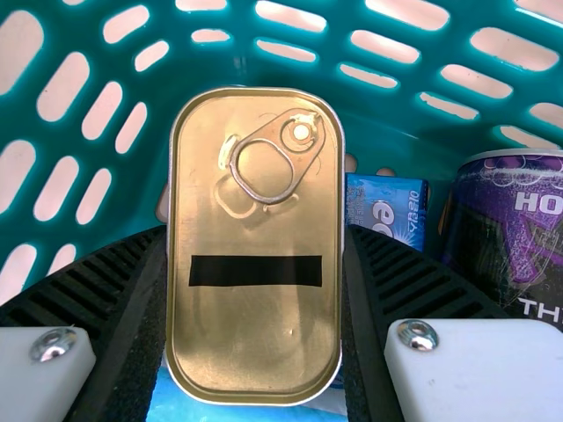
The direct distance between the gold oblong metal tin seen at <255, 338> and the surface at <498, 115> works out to 12 cm.
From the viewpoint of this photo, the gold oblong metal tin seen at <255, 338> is 11 cm away.
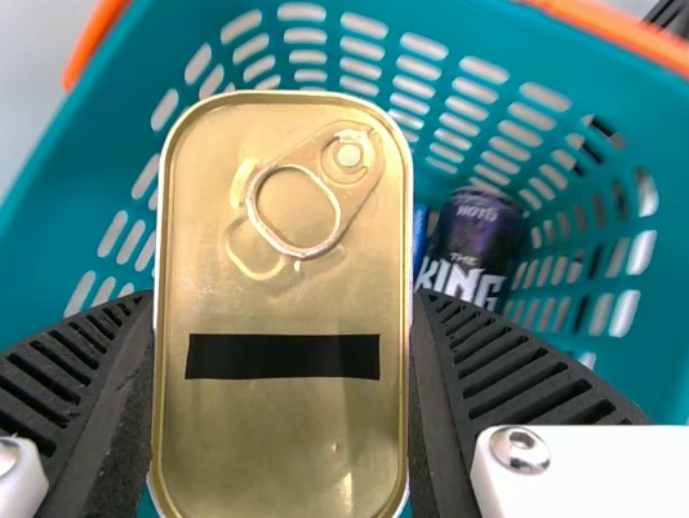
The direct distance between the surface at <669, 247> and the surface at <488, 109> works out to 12 cm.
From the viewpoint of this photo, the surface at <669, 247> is 21 cm away.
